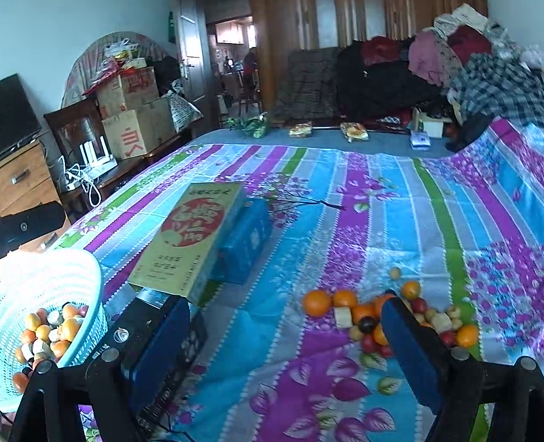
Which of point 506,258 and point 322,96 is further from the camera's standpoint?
point 322,96

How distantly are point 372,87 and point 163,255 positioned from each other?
1.47 metres

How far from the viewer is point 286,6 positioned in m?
1.60

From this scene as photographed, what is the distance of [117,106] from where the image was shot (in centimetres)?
144.7

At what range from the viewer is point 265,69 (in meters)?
1.93

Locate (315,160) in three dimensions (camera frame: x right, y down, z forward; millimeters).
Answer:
(152, -218, 928)

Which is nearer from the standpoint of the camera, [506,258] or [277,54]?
[506,258]

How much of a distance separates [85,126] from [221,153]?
120.2cm

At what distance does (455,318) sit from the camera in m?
0.32

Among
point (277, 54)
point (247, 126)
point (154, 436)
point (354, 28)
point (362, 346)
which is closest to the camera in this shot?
point (154, 436)

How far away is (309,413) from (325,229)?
39.4cm

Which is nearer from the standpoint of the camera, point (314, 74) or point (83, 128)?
point (83, 128)

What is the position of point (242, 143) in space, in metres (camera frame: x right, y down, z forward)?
(-0.134, -0.344, 1.158)

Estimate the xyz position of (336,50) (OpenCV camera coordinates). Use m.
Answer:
(0.457, -1.261, 1.638)

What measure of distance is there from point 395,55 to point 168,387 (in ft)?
5.71

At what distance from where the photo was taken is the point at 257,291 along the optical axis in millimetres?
445

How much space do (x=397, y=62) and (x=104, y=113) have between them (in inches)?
75.44

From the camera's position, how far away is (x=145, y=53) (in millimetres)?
1623

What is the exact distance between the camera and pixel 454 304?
359 mm

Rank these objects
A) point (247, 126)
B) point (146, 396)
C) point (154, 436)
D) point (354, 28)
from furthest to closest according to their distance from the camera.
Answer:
point (354, 28), point (247, 126), point (154, 436), point (146, 396)

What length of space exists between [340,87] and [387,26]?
2.347 ft

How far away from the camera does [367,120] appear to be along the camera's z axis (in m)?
1.50

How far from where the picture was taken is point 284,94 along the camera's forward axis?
1893 mm
